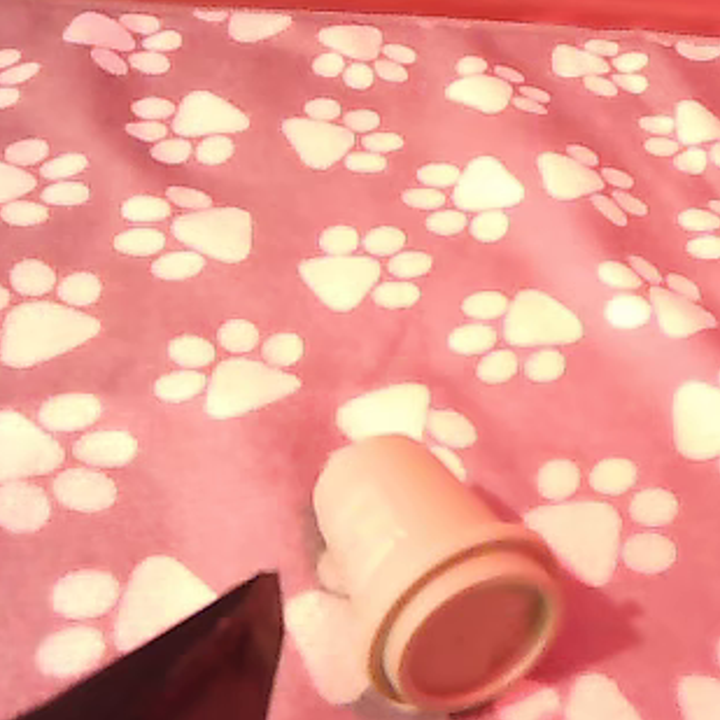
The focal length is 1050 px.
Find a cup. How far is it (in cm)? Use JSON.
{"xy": [457, 595], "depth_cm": 16.4}
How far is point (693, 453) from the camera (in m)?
0.230
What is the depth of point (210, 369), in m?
0.227
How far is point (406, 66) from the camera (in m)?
0.322
